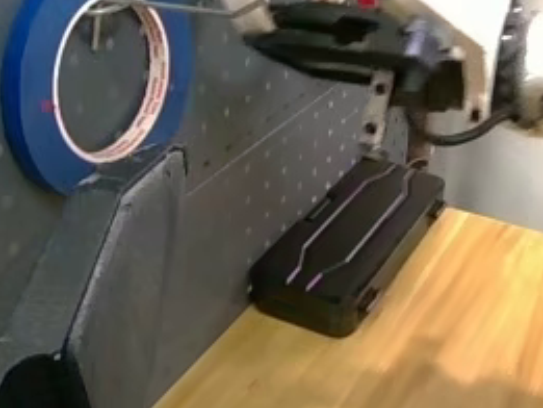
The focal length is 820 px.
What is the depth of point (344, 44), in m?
0.421
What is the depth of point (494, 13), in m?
0.384
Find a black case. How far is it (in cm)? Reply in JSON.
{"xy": [346, 238], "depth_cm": 61.3}
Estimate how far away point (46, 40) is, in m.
0.336
